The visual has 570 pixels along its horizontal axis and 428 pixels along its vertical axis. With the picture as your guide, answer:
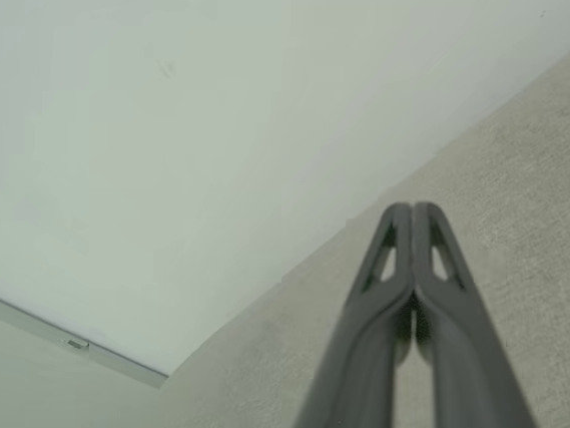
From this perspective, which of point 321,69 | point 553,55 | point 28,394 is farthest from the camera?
point 28,394

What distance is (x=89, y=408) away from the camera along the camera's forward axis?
3.552ft

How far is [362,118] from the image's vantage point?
642 mm

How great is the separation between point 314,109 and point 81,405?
792 millimetres

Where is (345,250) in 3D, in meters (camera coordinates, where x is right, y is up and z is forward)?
(0.059, -0.034, 0.482)

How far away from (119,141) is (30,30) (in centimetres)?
17.5

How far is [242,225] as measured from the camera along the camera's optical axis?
82.0 cm

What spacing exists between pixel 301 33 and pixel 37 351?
86.0cm

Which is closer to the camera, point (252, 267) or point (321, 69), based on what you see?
point (321, 69)

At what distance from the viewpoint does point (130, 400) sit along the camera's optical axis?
1121 millimetres

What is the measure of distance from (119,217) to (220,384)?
1.374 feet

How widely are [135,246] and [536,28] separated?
0.725 meters

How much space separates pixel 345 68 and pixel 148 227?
446mm

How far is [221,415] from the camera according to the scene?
1.613ft

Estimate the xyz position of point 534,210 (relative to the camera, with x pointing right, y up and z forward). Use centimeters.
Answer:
(14.9, 0.2, 27.0)

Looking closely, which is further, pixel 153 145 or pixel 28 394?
pixel 28 394

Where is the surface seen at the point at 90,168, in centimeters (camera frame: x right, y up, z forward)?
(-28.7, 7.2, 82.4)

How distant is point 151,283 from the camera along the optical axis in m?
0.970

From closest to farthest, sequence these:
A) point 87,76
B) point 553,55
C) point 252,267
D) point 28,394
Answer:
1. point 553,55
2. point 87,76
3. point 252,267
4. point 28,394

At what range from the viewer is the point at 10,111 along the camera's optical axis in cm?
79.3

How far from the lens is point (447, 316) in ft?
0.227

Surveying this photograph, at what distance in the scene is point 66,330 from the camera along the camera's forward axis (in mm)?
1140

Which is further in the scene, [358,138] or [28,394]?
[28,394]
